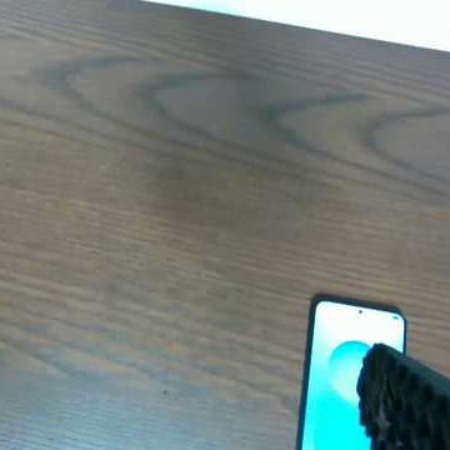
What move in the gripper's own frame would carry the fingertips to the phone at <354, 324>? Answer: Right: 5.8in, then down: 5.5in, then forward: 7.2in.
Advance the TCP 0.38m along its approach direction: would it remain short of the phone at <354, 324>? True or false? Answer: False.
